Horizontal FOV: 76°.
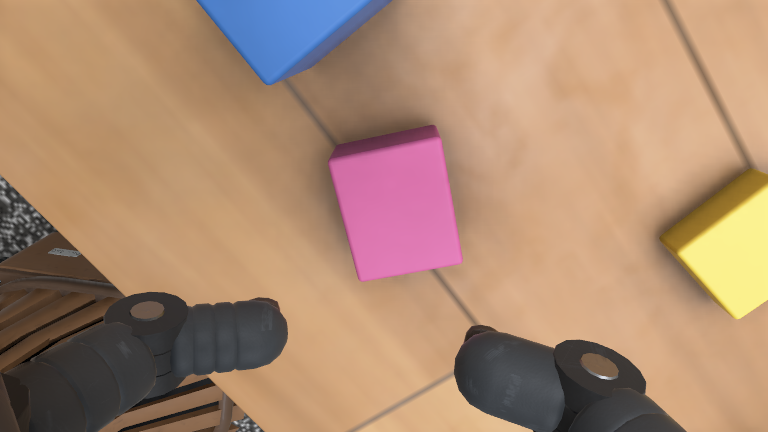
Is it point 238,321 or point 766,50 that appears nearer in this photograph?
point 238,321

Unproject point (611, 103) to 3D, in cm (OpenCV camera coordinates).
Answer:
(9.5, -4.7, 20.7)

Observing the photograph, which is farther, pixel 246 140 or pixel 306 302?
pixel 306 302

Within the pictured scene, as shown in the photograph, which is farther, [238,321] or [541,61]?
[541,61]

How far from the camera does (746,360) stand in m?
0.25

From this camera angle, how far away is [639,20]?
19.6 centimetres

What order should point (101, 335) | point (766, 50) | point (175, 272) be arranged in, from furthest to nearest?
point (175, 272), point (766, 50), point (101, 335)

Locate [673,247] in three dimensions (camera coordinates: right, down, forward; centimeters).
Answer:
(12.6, 1.4, 21.5)

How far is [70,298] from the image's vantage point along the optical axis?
798 mm

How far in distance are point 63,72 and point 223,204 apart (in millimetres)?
85

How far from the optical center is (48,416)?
8.0 cm

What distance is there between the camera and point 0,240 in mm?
1086

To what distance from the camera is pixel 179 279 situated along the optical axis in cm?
24.3

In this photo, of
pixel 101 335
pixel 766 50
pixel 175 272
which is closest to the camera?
pixel 101 335

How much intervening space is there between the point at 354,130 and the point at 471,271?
87mm

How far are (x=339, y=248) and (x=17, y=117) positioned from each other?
152 millimetres

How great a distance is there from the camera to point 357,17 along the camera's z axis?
0.482ft

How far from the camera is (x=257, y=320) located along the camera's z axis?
0.357ft

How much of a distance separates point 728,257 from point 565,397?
6.08 inches

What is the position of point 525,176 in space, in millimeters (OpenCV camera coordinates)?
(63, -18, 220)

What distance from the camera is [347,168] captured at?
0.19 m

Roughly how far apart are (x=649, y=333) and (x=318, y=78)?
0.660 ft

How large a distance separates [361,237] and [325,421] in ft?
0.42
